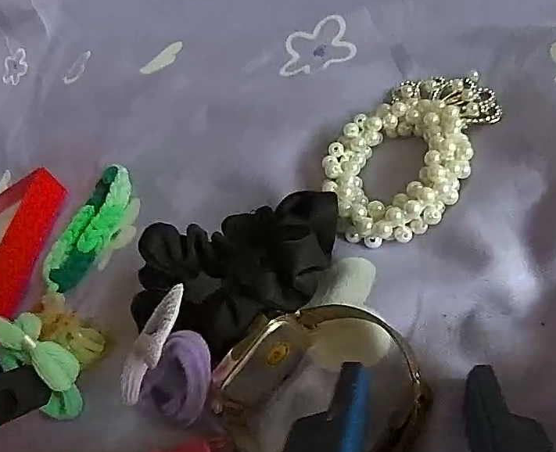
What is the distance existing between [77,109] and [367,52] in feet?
0.86

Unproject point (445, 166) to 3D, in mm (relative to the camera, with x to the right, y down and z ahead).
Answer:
(53, -19, 148)

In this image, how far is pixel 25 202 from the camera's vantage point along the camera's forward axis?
0.29 m

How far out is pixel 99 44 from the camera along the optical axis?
0.42m

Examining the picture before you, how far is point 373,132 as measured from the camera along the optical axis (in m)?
0.18

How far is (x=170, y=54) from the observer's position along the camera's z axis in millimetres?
332

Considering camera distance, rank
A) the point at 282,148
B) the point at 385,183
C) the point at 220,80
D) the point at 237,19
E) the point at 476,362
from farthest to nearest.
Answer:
the point at 237,19 → the point at 220,80 → the point at 282,148 → the point at 385,183 → the point at 476,362

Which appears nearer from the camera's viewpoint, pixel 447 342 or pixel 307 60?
pixel 447 342

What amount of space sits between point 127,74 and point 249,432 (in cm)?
29.8

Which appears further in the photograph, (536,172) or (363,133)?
(363,133)

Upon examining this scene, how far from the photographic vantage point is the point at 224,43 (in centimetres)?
30.0

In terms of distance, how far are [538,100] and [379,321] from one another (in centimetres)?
10.0

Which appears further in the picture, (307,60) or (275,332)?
(307,60)

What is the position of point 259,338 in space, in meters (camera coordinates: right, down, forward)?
(-0.006, 0.033, 0.140)

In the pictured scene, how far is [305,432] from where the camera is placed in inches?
3.55

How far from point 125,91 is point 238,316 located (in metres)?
0.25

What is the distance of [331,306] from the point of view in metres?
0.14

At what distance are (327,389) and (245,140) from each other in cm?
12.7

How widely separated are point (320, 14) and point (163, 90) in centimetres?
11.0

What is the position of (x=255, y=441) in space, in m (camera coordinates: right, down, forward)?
(-0.010, 0.064, 0.137)

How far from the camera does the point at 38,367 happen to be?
0.17m

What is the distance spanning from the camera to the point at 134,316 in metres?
0.17

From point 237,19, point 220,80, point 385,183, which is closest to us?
point 385,183
